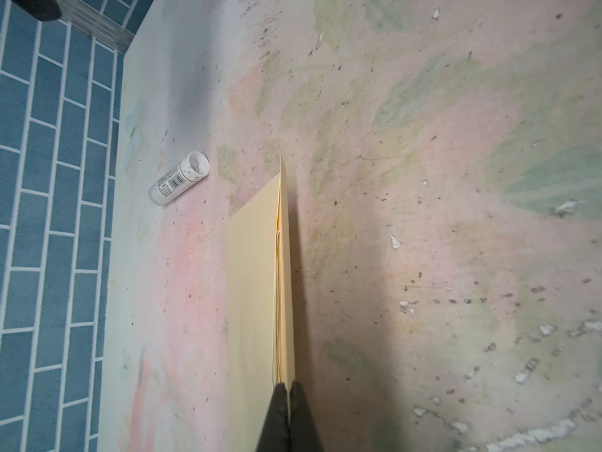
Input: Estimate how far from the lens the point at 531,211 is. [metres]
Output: Its depth is about 0.109 m.
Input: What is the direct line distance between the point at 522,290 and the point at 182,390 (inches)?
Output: approx 11.4 in
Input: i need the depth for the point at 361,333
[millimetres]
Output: The camera is 142 mm from the point at 361,333.
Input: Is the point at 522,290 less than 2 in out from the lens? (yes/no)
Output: no
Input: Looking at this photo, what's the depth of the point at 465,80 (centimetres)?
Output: I'd say 13.3 cm.
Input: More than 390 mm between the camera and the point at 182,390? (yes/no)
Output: no
